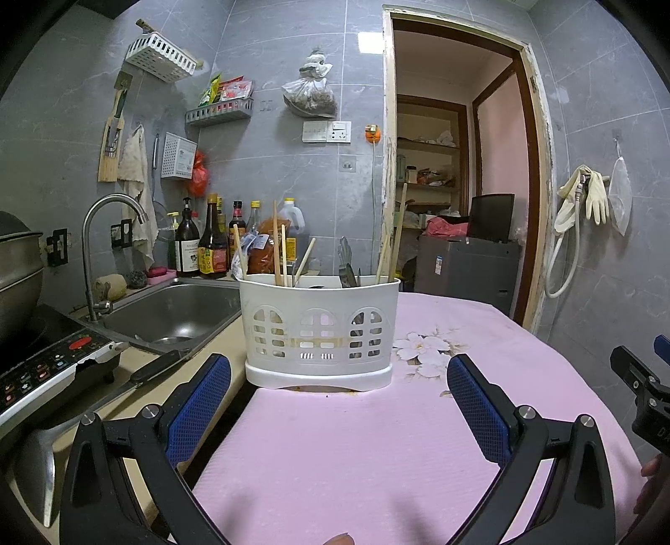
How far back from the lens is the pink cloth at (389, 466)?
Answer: Maybe 0.174 metres.
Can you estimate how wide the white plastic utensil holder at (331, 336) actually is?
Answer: I'd say 0.173 metres.
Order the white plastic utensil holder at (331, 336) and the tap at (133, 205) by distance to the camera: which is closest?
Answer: The white plastic utensil holder, I think.
